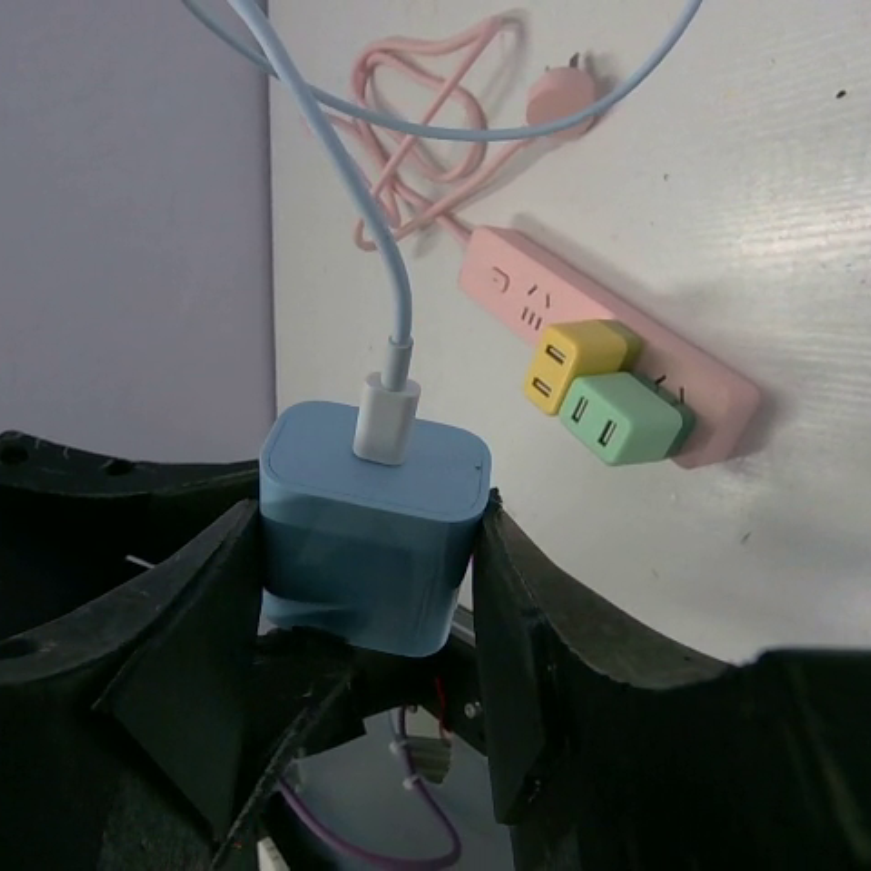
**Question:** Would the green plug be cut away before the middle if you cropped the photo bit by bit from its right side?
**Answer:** yes

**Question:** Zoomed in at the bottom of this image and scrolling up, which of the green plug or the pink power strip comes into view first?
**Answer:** the green plug

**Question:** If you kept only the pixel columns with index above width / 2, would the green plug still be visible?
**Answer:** yes

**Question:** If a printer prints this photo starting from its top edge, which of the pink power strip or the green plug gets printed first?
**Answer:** the pink power strip

